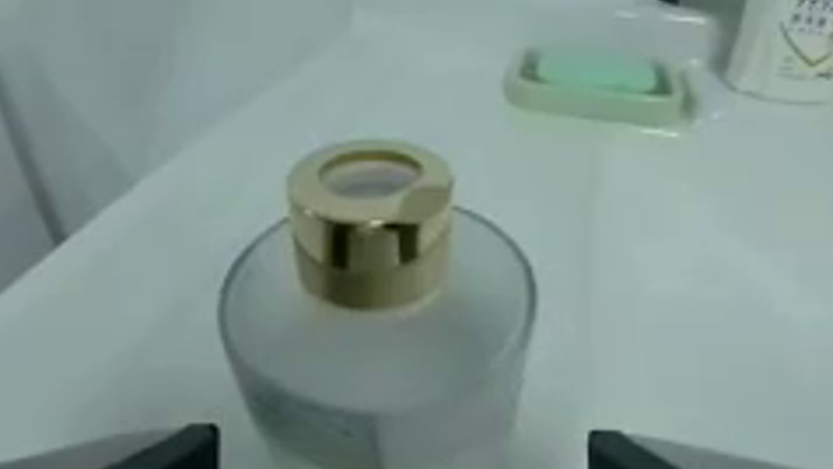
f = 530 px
1. Determine whether the gold cap is narrower than 4 centimeters.
Yes
2. Tell me the distance between the camera and the gold cap. Report lengths in centimetres. A rough figure will do. Number only.
9
